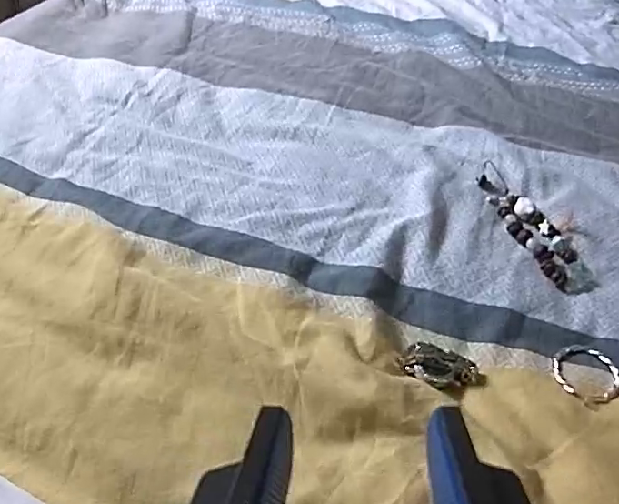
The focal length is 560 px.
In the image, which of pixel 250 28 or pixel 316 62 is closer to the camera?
pixel 316 62

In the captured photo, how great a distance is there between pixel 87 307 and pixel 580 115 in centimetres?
44.6

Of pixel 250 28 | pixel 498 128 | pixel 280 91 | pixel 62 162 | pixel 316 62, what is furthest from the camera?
pixel 250 28

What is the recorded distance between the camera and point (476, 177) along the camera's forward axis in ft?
1.270

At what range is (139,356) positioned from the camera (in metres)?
0.279

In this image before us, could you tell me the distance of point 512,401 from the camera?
0.260 m

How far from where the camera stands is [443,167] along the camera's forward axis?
15.40 inches

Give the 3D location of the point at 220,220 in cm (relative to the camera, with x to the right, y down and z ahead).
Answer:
(-5.7, -2.0, 35.6)

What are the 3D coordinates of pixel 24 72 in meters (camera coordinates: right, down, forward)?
(-0.306, -0.191, 0.518)

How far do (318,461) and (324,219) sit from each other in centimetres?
16.4

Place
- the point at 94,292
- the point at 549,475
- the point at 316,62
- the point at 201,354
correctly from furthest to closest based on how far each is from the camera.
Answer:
the point at 316,62 > the point at 94,292 > the point at 201,354 > the point at 549,475

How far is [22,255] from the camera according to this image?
1.076 ft

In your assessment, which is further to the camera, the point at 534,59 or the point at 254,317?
the point at 534,59

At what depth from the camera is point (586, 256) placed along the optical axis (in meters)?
0.329

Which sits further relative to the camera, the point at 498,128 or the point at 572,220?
the point at 498,128

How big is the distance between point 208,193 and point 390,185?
4.92 inches

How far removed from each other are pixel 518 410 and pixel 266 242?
176mm

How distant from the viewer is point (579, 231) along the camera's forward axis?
342 millimetres

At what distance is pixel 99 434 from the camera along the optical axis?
24.6 cm

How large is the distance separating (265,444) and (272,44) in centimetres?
53.6

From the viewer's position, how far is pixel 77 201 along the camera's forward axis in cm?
36.4

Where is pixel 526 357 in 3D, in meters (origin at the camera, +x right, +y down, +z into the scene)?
(0.115, 0.056, 0.278)

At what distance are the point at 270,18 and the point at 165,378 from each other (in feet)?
1.663
